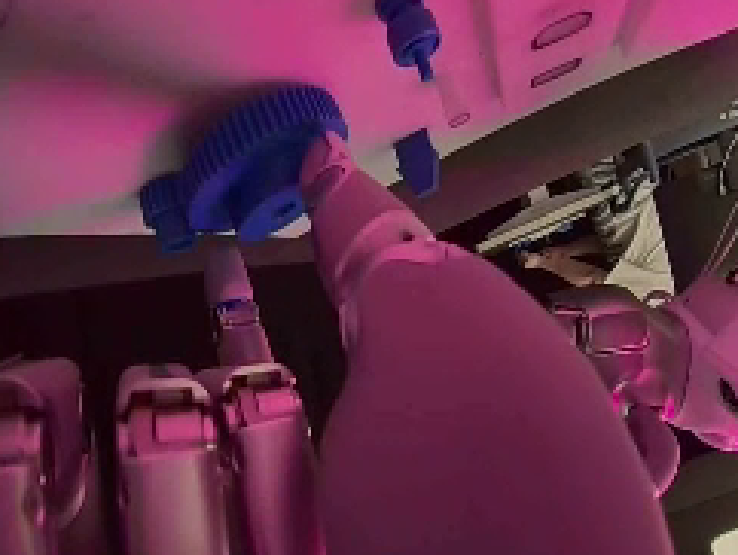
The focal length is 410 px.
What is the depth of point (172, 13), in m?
0.075
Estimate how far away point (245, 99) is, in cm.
11.8
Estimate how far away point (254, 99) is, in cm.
12.0
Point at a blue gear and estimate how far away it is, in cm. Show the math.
Position in the image: (242, 175)
Edge pixels: (221, 230), (301, 86)
Span in pixels = √((301 − 221)² + (230 − 86)²) = 165 px
Physical span ≈ 5.1 cm
Distance from the camera = focal length × physical span ÷ span in pixels = 410 × 5.1 ÷ 165 = 12.7 cm
